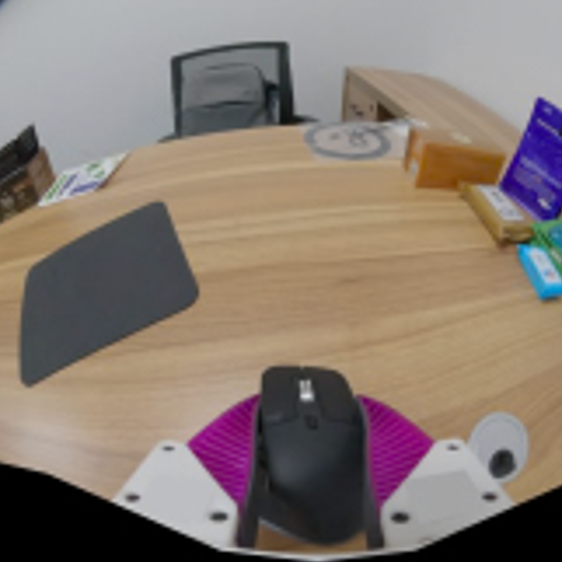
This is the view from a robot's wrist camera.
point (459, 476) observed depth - 7.0 cm
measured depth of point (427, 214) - 36.8 cm
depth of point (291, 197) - 39.9 cm
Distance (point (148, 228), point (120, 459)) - 27.9 cm
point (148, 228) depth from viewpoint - 37.1 cm
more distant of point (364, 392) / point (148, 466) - point (364, 392)
